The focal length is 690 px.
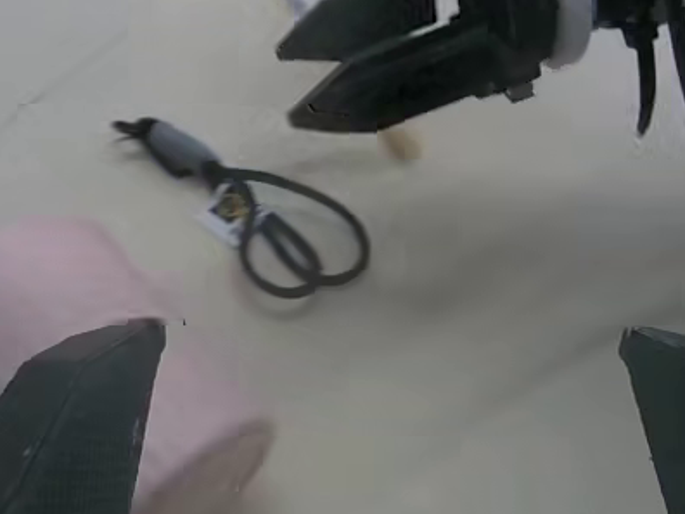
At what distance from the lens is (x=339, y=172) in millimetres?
348

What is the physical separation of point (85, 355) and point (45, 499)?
0.062 ft

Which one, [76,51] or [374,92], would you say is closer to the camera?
[374,92]

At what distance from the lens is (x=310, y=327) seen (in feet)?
0.941

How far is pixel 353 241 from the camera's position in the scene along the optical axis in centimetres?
31.9

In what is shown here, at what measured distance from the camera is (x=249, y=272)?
0.996 ft

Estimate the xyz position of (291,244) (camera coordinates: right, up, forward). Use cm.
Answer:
(-2.3, 0.5, 31.4)

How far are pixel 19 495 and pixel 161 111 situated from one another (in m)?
0.331

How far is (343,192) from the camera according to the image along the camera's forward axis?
1.110 feet

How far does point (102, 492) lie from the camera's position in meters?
0.076

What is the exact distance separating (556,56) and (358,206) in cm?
11.6

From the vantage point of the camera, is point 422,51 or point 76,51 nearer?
point 422,51

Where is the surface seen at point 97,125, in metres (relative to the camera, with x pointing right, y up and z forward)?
(-0.127, 0.068, 0.359)

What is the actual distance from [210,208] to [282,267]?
0.164ft

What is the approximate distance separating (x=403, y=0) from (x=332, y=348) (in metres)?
0.142

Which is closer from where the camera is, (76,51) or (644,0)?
(644,0)

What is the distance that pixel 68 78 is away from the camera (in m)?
0.382

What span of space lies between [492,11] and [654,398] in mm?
190

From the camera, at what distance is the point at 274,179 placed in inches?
13.33

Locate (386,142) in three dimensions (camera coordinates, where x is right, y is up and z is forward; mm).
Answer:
(23, 60, 364)

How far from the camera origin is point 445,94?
0.262m
